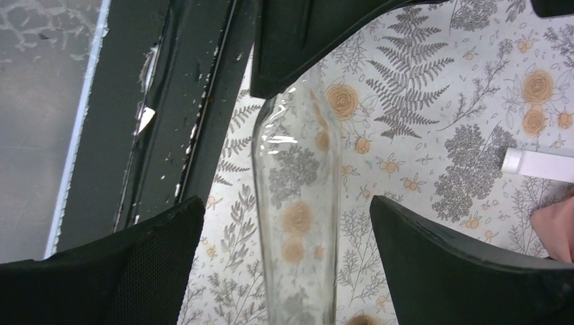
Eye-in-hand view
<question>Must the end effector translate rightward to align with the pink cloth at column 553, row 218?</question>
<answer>Yep.</answer>
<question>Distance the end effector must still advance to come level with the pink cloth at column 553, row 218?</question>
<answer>Around 9 centimetres.</answer>
